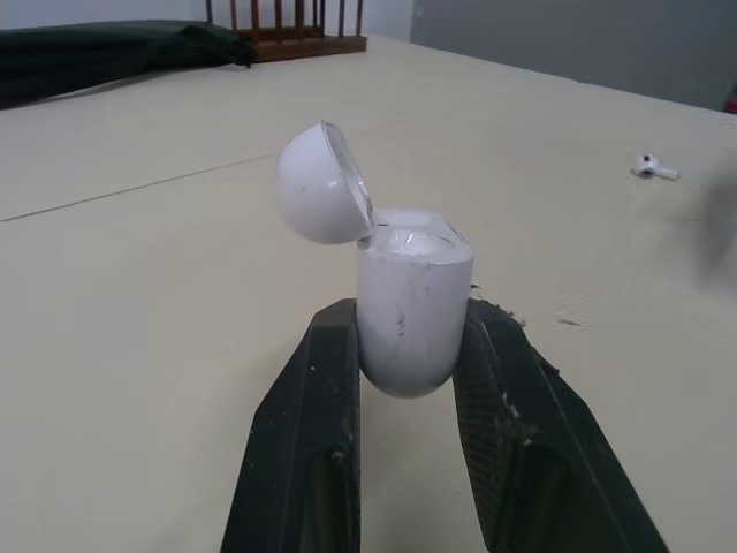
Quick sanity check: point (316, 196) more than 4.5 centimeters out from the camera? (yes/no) Yes
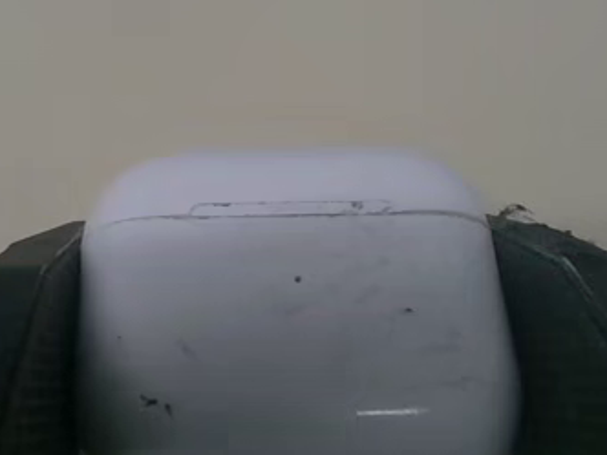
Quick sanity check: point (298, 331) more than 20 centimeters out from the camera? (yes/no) No
